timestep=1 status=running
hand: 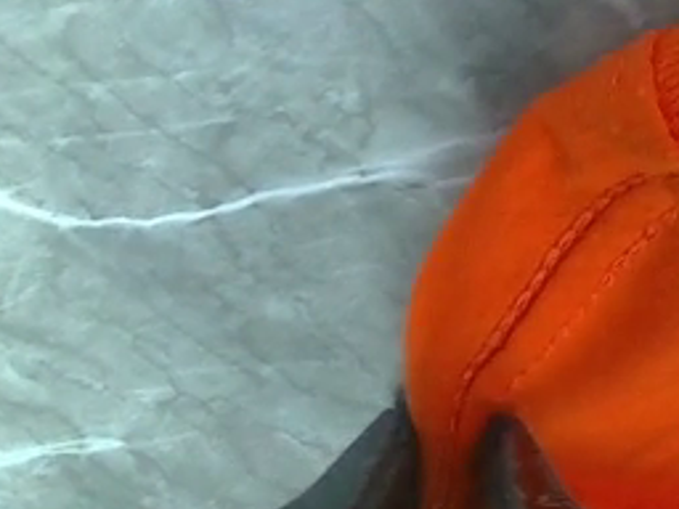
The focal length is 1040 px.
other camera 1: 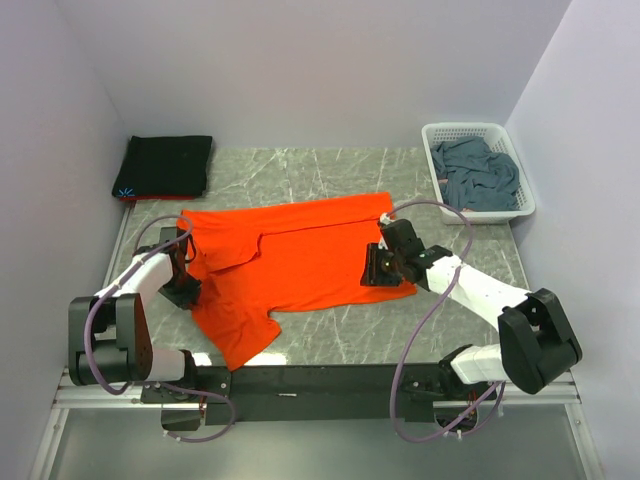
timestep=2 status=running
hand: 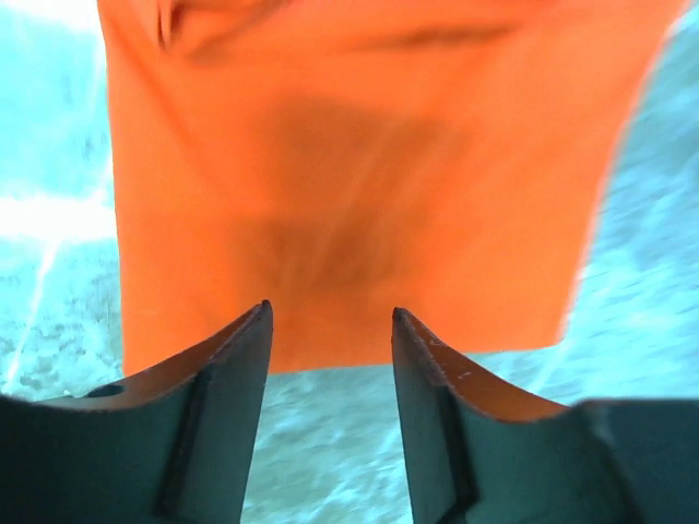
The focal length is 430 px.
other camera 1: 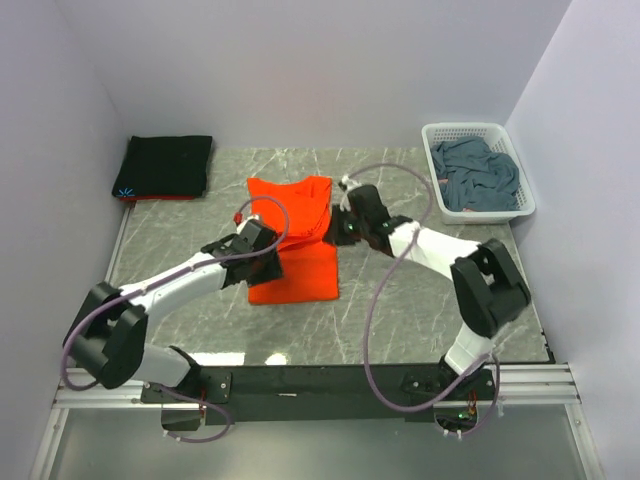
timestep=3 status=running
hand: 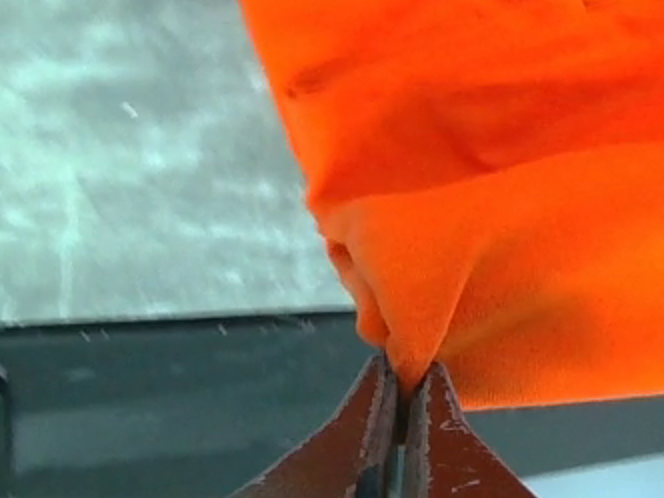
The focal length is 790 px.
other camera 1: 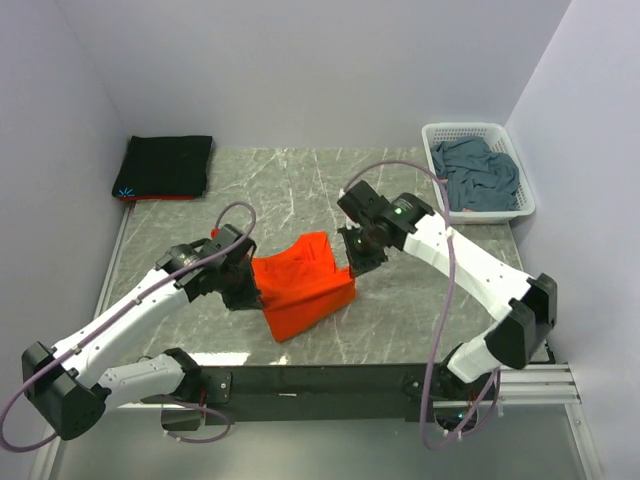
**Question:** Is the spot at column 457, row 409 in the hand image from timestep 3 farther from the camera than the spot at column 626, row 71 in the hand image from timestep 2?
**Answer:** No

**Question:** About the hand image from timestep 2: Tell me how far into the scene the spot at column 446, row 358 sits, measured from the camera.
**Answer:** Roughly 9.7 centimetres

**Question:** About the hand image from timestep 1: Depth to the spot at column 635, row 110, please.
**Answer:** Roughly 11.0 centimetres

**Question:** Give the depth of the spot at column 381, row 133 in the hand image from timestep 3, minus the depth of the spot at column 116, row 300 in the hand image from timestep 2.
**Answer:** 6.7 centimetres

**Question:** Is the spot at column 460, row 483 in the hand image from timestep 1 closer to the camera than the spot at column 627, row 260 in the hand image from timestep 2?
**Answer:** Yes

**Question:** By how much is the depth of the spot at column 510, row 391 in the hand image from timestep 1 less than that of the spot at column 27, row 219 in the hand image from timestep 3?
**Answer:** 13.1 centimetres

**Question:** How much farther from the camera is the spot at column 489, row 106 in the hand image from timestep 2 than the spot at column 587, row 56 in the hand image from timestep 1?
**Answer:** 7.9 centimetres

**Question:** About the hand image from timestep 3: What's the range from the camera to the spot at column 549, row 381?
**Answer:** Roughly 15.2 centimetres

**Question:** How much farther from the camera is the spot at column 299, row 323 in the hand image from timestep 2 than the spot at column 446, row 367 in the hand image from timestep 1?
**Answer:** 7.3 centimetres

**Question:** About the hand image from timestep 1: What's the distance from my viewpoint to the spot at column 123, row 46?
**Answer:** Roughly 12.6 centimetres

